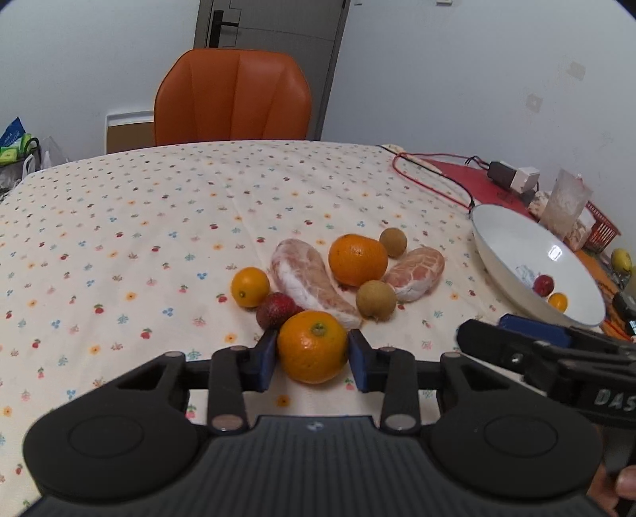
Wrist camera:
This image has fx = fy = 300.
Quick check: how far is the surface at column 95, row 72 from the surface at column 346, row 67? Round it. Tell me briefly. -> ~1.50 meters
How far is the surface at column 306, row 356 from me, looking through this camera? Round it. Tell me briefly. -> About 0.13 meters.
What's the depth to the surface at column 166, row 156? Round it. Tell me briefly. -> About 0.36 meters.
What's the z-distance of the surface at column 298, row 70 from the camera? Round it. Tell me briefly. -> Depth: 0.79 meters.
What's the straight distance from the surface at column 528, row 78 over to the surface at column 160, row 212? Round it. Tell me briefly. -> Roughly 1.06 meters.
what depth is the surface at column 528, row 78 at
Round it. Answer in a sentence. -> The camera is 0.61 meters from the surface at column 528, row 78.
